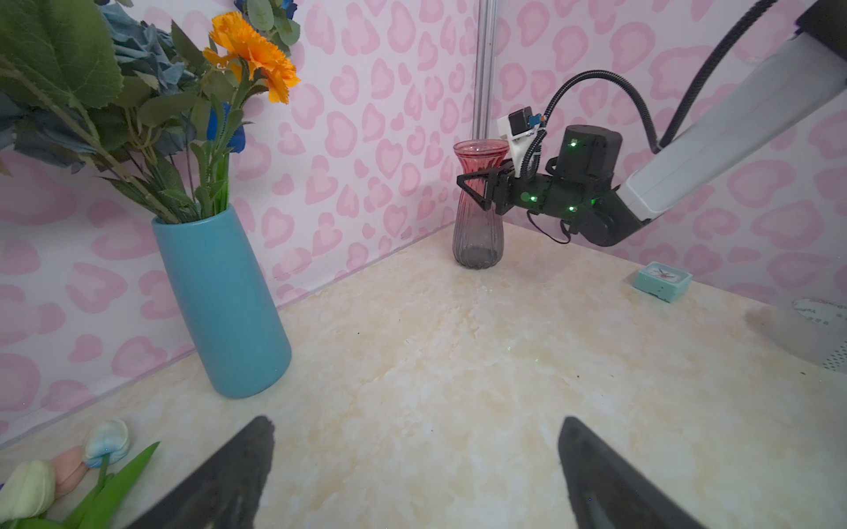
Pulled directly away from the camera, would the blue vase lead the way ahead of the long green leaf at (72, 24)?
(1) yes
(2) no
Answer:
(1)
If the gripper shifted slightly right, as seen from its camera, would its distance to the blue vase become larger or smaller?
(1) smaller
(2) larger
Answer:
(2)
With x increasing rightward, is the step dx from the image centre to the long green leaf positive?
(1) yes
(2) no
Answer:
(2)
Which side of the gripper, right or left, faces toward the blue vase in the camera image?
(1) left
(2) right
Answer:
(1)
